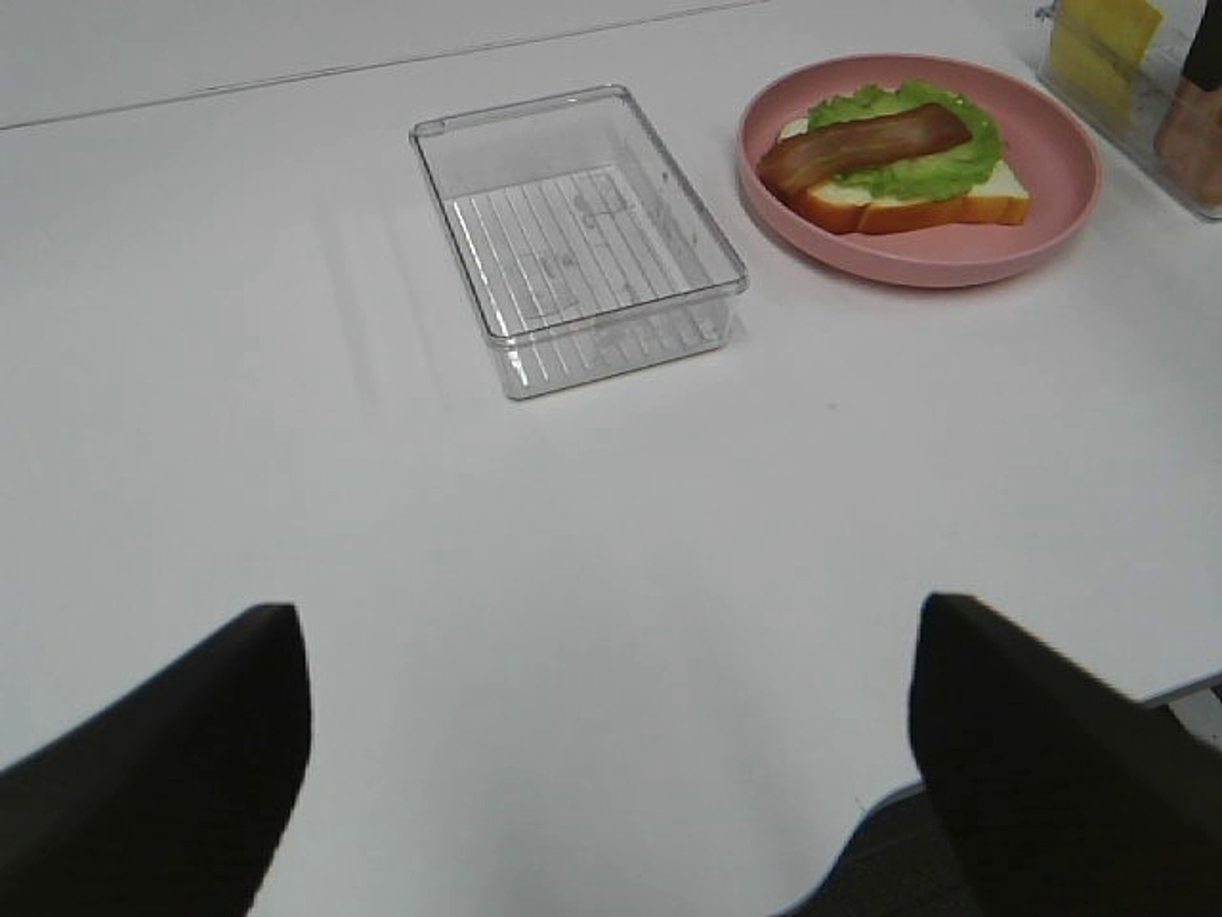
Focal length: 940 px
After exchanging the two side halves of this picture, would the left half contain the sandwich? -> Yes.
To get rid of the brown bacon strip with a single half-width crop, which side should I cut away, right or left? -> Right.
